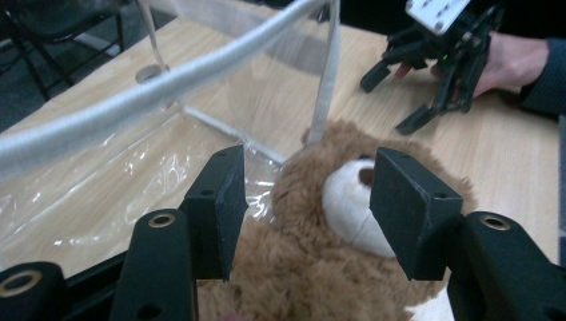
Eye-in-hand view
**Question:** How much is the distance from pixel (473,31) to pixel (44,293) in cm?
**Answer:** 35.2 cm

**Question:** How far is pixel (43,218) from me, looking through this camera in cm?
**Answer:** 28.8 cm

**Question:** Say whether pixel (473,31) sits closer to the lens than pixel (545,269) does.
**Answer:** no

**Question:** What distance separates pixel (407,189) from the camera in cm?
**Answer:** 8.4 cm

**Question:** In this picture, how far from the camera is pixel (130,131) in cm?
**Answer:** 35.6 cm

**Question:** What is the depth value of pixel (44,293) in cm?
**Answer:** 5.1 cm

**Question:** dist pixel (130,131) to pixel (43,218) in cm?
**Answer:** 12.7 cm

**Question:** Let me know the depth of pixel (493,234). (in cm)
**Answer:** 6.3 cm

